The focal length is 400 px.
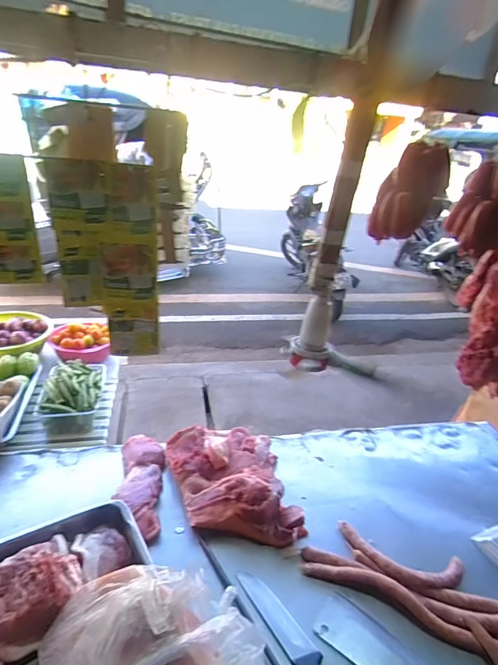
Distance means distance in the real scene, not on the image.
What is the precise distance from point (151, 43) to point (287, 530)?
893 millimetres

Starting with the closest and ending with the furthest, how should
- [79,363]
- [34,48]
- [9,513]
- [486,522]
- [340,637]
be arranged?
[34,48] → [340,637] → [9,513] → [486,522] → [79,363]

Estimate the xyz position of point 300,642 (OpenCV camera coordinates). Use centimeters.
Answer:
(9.0, 54.5, 69.9)

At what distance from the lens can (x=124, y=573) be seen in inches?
20.37

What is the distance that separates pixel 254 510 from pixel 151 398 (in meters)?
1.695

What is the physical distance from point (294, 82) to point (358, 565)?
2.909ft

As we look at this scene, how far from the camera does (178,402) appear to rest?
242.8cm

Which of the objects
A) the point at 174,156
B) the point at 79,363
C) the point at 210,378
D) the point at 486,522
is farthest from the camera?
the point at 210,378

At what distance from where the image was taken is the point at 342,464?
1.091 meters

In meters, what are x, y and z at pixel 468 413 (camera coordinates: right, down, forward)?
(1.160, 0.427, 2.102)

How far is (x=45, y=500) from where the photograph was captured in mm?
894

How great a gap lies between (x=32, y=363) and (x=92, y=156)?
86.7 cm

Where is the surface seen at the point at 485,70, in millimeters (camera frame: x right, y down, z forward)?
(808, -895, 1359)

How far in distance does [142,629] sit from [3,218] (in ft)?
1.855

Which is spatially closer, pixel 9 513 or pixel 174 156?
pixel 174 156

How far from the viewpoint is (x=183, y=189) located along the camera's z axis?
0.647 metres

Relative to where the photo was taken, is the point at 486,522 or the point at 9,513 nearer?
the point at 9,513

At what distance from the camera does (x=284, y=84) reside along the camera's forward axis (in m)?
0.594

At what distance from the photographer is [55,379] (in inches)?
44.60

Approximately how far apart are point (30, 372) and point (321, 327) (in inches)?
37.93

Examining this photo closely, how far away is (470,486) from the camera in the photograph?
3.384 ft

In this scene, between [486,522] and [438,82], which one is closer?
[438,82]

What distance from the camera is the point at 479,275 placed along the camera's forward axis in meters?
0.844
